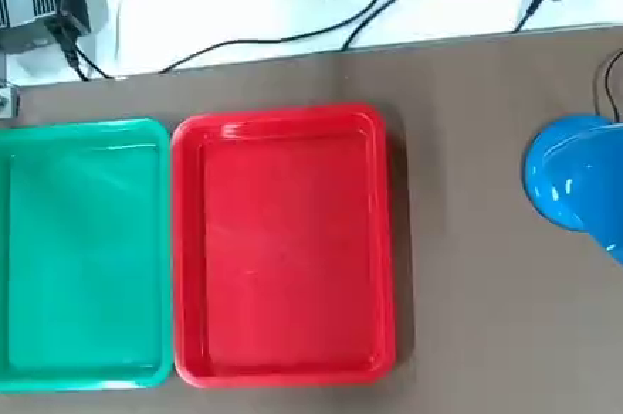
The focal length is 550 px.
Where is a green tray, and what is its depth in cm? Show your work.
Pixel: (70, 231)
Opposite edges: (68, 125), (72, 388)
Size in pixels = sqrt((72 - 68)^2 + (388 - 125)^2) = 263 px
Actual size ≈ 32.8 cm
Depth = focal length * actual size / size in pixels = 550 * 32.8 / 263 = 68.6 cm
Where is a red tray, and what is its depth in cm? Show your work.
Pixel: (281, 227)
Opposite edges: (276, 110), (286, 385)
Size in pixels = sqrt((286 - 276)^2 + (385 - 110)^2) = 275 px
Actual size ≈ 32.8 cm
Depth = focal length * actual size / size in pixels = 550 * 32.8 / 275 = 65.6 cm
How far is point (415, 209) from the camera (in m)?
0.671
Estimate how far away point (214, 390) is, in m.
0.675
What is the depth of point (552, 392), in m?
0.642
